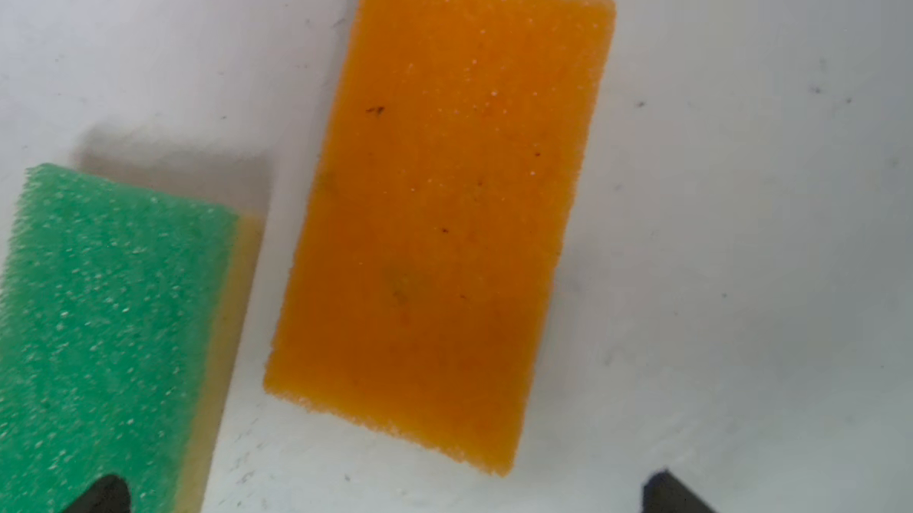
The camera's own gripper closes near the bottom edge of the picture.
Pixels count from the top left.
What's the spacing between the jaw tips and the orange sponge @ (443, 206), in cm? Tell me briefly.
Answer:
The orange sponge @ (443, 206) sits 6.6 centimeters from the gripper's fingertips.
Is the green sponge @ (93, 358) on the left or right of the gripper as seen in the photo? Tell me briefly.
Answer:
The green sponge @ (93, 358) lies to the gripper's left.
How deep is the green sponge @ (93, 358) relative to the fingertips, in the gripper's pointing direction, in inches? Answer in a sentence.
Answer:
The forward distance from the fingertips along the gripper's axis to the green sponge @ (93, 358) is 2.0 inches.
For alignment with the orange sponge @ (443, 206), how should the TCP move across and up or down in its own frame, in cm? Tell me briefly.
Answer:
Shift 1.6 centimeters right and 2.6 centimeters up.
